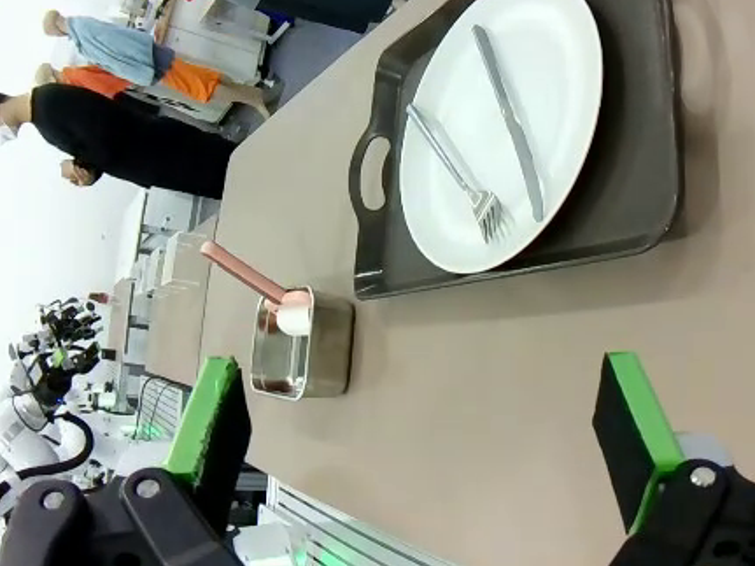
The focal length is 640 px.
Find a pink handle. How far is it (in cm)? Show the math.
Pixel: (211, 247)
Opposite edges: (204, 246), (283, 298)
Size in pixels = sqrt((283 - 204)^2 + (298 - 246)^2) = 95 px
True size ≈ 10.8 cm
Distance = focal length * true size / size in pixels = 640 * 10.8 / 95 = 72.8 cm
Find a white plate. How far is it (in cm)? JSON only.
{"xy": [542, 25], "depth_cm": 50.1}
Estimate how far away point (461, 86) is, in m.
0.580
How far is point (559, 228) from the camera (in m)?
0.451
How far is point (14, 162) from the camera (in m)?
4.507
